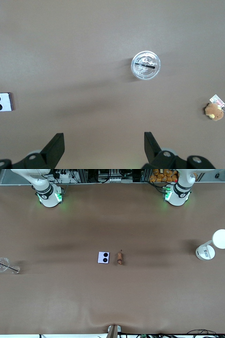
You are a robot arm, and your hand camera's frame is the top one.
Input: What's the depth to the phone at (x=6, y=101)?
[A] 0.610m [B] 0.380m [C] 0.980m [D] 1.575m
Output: A
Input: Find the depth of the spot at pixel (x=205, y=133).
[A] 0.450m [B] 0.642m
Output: B
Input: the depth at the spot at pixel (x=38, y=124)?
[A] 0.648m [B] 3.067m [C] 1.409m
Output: A
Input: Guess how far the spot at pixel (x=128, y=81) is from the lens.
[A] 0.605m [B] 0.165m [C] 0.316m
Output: A
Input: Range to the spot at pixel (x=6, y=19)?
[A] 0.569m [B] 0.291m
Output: A
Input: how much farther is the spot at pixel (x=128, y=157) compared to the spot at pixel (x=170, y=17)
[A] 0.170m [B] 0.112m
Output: B
